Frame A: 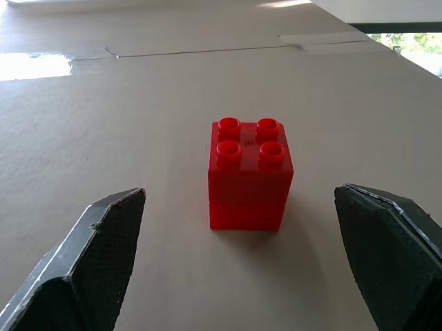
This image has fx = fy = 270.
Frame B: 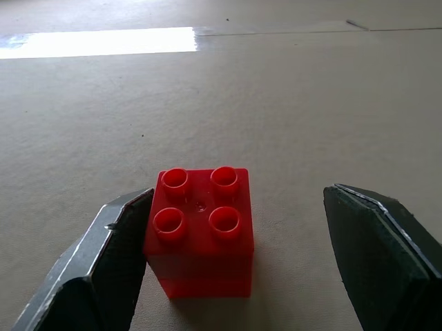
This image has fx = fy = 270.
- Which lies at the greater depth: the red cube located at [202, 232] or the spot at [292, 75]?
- the spot at [292, 75]
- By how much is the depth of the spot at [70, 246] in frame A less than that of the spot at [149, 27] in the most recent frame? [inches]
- 9.4 inches
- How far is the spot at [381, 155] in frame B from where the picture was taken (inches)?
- 5.7 inches
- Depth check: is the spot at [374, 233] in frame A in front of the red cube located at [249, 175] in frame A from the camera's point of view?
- yes
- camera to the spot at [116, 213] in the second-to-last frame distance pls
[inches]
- 3.0 inches
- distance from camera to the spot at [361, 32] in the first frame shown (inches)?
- 13.0 inches
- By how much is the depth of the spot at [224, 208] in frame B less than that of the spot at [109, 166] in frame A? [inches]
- 3.2 inches
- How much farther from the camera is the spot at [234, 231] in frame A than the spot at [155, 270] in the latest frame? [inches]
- 1.6 inches
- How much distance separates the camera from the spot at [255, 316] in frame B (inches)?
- 3.8 inches
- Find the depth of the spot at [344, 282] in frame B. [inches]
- 3.3 inches
